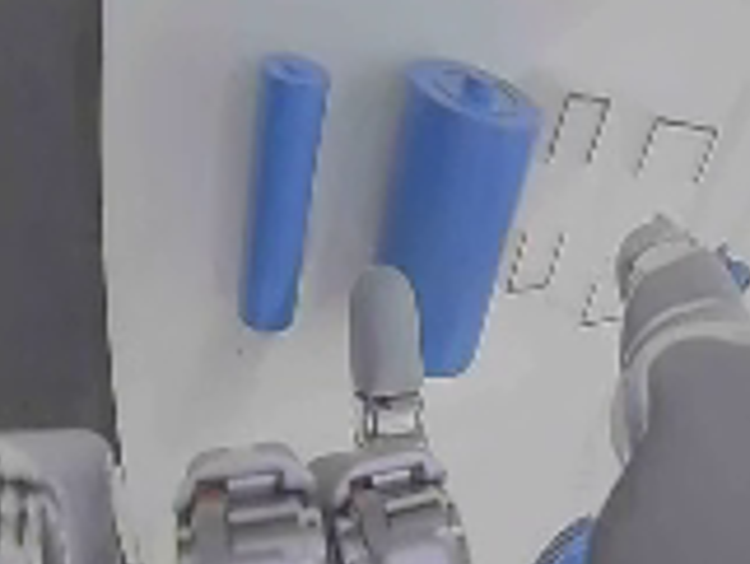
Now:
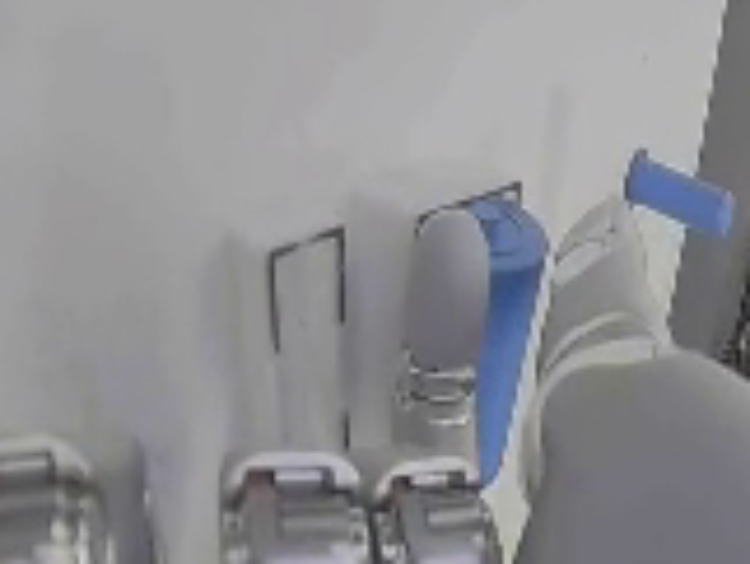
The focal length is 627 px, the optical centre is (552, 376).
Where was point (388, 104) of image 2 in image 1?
[662, 32]
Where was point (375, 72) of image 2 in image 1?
[663, 7]
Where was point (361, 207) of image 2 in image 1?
[626, 90]
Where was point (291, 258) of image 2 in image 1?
[582, 97]
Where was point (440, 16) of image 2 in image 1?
out of view
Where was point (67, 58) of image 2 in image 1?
out of view
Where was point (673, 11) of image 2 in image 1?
out of view
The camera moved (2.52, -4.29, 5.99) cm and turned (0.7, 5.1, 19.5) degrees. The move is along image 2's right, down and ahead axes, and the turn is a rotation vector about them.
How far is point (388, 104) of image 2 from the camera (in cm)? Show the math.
Same point in image 1: (662, 32)
Lens distortion: too large to triangulate
Depth ≈ 13.7 cm
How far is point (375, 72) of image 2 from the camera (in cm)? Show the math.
Same point in image 1: (663, 7)
Lens distortion: too large to triangulate
Depth ≈ 13.0 cm
